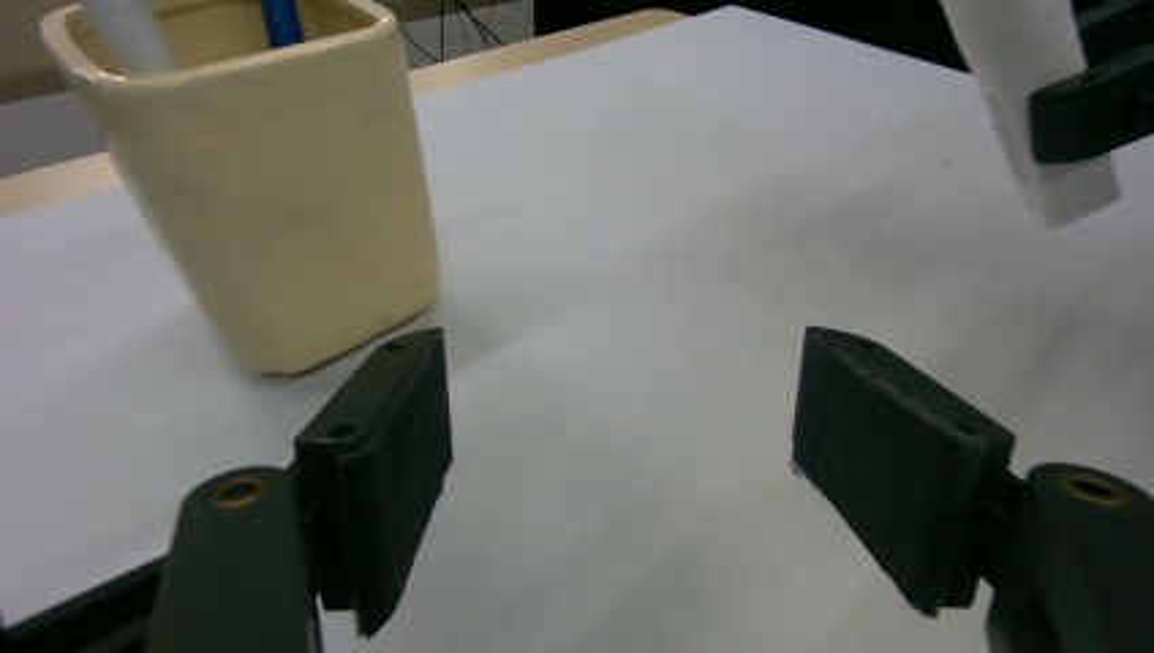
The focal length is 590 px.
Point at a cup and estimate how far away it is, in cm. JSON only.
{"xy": [276, 178], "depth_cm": 16.6}
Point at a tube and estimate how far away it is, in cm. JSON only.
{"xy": [1011, 63], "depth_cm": 16.0}
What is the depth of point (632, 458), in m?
0.20
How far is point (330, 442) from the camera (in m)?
0.07
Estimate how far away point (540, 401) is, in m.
0.21
